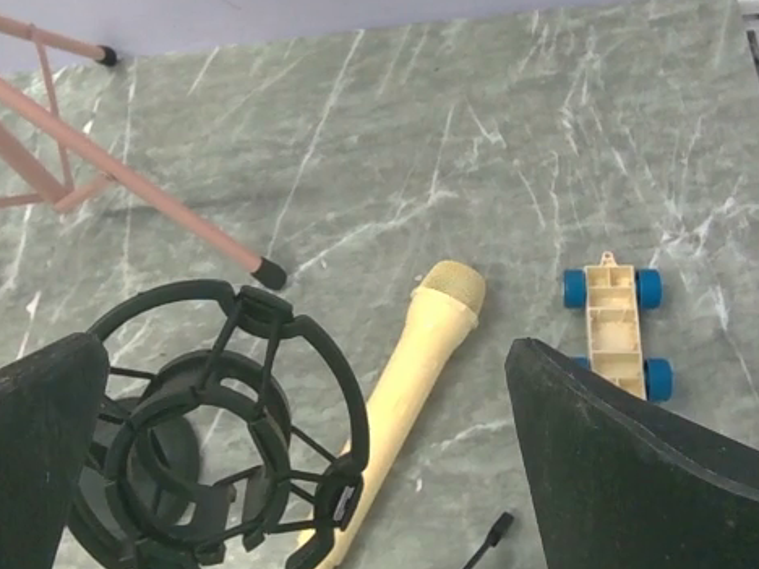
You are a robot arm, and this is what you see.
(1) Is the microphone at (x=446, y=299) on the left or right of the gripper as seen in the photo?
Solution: right
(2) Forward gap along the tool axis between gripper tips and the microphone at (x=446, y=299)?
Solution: 204 millimetres
